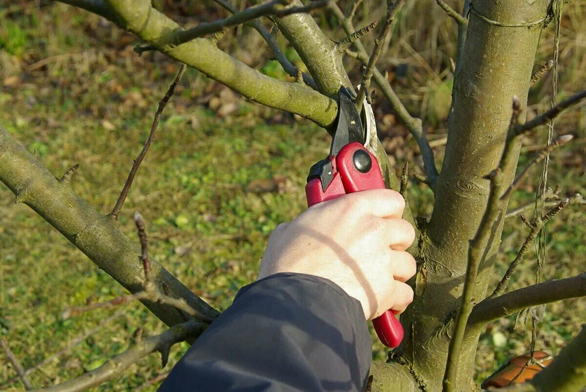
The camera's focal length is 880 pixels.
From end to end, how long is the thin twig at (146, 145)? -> Lengthwise, the thin twig at (146, 145) comes in at around 12.7 centimeters.
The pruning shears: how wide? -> From the image, the width of the pruning shears is estimated at 5.8 centimeters.
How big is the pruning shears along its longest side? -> Measured along its longest side, the pruning shears is about 19.7 centimeters.
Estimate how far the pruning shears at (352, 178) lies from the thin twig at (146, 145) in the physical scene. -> The distance from the thin twig at (146, 145) to the pruning shears at (352, 178) is 15.7 centimeters.
